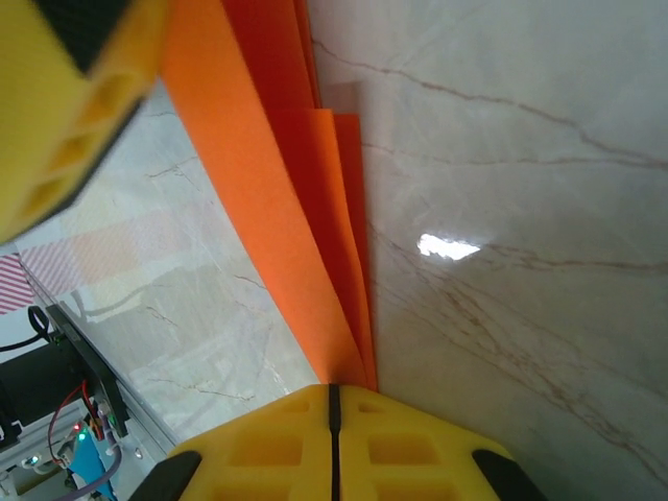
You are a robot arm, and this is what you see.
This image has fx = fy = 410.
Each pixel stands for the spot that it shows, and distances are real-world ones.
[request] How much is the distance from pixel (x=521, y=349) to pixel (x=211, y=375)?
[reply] Approximately 12.7cm.
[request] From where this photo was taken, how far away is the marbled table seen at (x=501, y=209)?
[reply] 5.3cm from the camera.
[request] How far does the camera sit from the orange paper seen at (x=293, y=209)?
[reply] Roughly 7.5cm from the viewpoint.
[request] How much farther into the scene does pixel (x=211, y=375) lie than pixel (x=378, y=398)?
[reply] 7.6cm, approximately.
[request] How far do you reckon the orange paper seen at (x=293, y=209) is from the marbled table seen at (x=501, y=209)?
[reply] Around 3.6cm.
